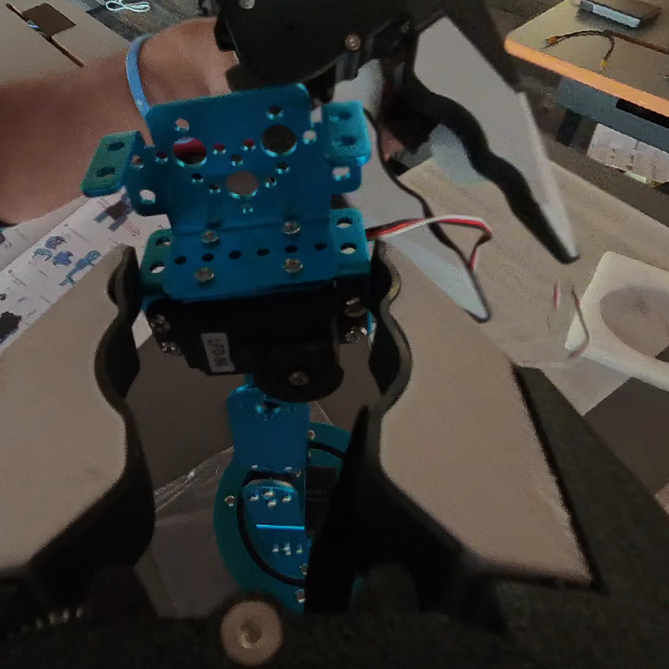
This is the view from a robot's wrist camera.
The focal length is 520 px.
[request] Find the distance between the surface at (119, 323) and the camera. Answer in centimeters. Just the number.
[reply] 9.6
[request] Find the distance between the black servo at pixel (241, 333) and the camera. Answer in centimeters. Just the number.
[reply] 12.8
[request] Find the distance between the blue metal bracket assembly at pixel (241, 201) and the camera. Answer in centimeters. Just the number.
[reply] 12.3
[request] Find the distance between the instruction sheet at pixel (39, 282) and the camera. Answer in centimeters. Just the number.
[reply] 53.3
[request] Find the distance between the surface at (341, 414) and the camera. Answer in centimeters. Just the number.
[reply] 46.4
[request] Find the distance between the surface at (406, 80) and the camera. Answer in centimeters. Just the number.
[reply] 20.1
